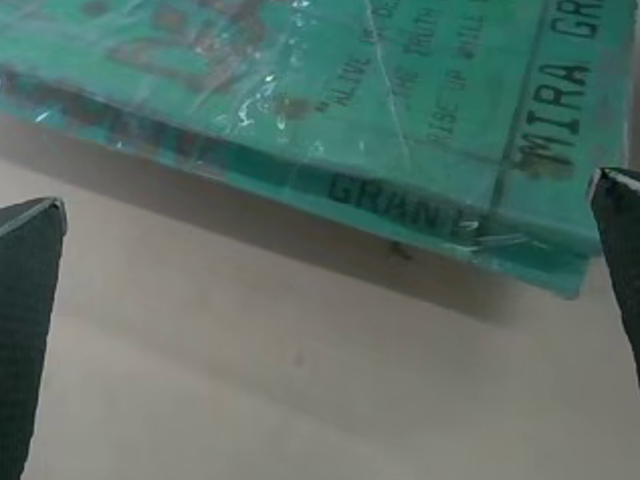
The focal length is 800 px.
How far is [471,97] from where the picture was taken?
21.3 cm

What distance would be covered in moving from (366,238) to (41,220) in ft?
0.488

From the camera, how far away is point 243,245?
22.3cm

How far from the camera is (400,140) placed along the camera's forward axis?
200 millimetres

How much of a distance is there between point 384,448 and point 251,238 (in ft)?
0.225

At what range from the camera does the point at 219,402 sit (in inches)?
7.48

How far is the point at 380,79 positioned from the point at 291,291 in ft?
0.202

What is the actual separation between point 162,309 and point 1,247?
125 millimetres

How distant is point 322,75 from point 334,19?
0.027m

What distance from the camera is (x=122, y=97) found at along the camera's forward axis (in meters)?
0.197

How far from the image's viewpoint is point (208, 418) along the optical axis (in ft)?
0.613

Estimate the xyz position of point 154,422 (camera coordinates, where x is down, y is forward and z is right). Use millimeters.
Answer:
(42, 184, -38)

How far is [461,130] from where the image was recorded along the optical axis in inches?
8.05

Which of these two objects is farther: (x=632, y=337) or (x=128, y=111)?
(x=128, y=111)

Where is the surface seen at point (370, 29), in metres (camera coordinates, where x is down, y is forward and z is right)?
(-0.061, 0.227, 0.014)

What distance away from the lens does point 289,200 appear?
197 mm

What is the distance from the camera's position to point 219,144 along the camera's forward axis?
194 millimetres

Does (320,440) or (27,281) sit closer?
(27,281)

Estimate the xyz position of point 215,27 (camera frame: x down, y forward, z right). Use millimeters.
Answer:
(-60, 220, -30)

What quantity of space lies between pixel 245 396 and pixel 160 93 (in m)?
0.078

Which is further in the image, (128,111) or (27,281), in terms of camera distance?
(128,111)
